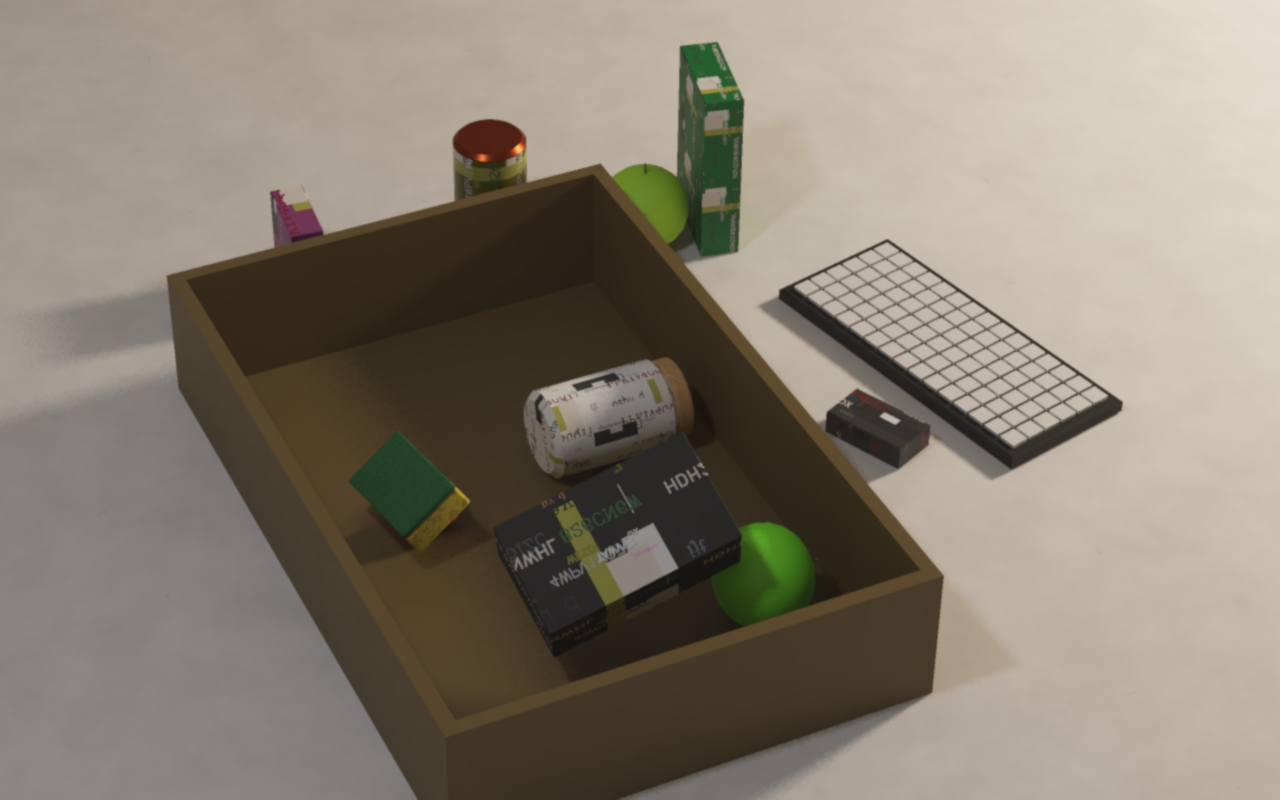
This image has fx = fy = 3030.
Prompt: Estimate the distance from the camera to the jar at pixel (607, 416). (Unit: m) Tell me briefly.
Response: 2.47m, roughly.

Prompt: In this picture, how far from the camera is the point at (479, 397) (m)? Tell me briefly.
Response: It's 2.59m away.

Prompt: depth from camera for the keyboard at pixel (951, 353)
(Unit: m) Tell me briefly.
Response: The camera is 2.63m from the keyboard at pixel (951, 353).

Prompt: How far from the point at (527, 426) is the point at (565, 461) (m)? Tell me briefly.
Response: Just about 0.06m.

